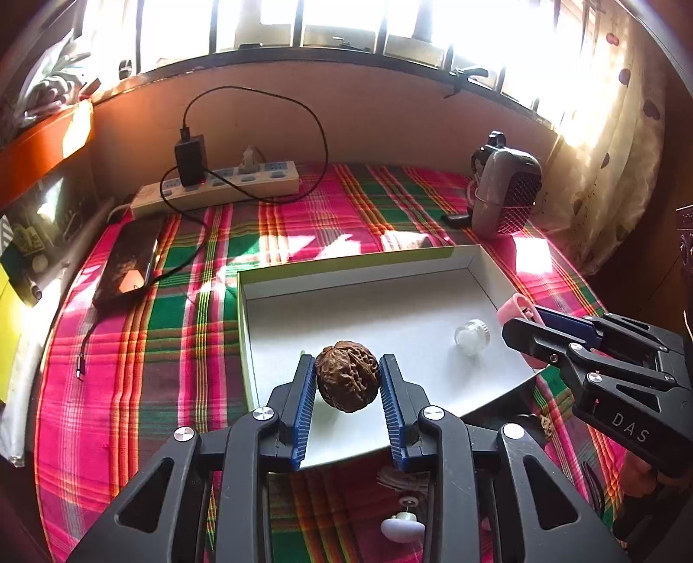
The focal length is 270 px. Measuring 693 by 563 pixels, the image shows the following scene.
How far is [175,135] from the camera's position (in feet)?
1.069

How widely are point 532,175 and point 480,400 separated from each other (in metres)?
0.296

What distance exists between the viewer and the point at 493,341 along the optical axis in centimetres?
22.1

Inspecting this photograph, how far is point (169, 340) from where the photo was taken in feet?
0.603

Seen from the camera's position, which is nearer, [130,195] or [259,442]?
[259,442]

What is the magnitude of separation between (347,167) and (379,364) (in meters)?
0.418

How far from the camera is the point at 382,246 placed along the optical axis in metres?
0.292

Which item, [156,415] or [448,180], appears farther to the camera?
[448,180]

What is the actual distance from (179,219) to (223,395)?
259 millimetres

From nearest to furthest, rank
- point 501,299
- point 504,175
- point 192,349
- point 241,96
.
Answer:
point 192,349 → point 501,299 → point 504,175 → point 241,96

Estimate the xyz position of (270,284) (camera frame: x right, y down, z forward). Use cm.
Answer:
(-6.2, -0.8, 21.4)

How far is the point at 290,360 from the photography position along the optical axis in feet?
0.619

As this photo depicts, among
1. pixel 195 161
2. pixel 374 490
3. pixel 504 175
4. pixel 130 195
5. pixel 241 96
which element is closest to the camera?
pixel 374 490

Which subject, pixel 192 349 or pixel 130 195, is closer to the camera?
pixel 192 349

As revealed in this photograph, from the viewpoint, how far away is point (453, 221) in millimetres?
348

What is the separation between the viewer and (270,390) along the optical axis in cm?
17.0

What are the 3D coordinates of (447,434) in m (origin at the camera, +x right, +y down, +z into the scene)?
(0.029, 0.041, 0.067)

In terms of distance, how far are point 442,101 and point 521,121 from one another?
0.769 feet

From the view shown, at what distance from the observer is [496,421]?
0.556 ft

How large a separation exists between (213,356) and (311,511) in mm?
132

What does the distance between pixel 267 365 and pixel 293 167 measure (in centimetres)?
30.1

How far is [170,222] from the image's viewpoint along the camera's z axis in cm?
29.4

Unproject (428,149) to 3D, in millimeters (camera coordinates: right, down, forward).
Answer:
(166, -293, 467)
